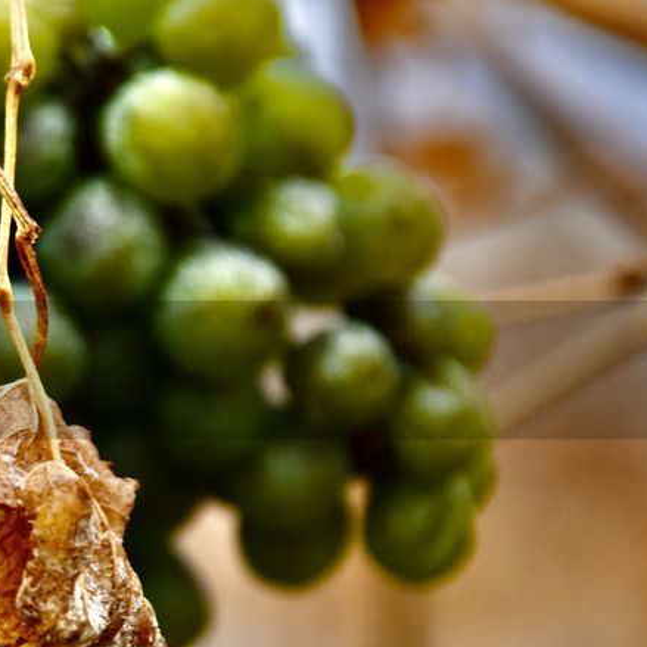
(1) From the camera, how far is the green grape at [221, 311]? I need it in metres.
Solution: The green grape at [221, 311] sits about 0.252 metres away.
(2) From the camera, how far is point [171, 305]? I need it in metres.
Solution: Point [171, 305] sits about 0.255 metres away.
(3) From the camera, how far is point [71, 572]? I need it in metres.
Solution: Point [71, 572] sits about 0.199 metres away.
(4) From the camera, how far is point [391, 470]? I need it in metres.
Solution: Point [391, 470] sits about 0.272 metres away.
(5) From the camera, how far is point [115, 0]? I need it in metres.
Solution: Point [115, 0] sits about 0.266 metres away.
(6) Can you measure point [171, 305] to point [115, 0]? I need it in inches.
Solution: approx 1.5 inches
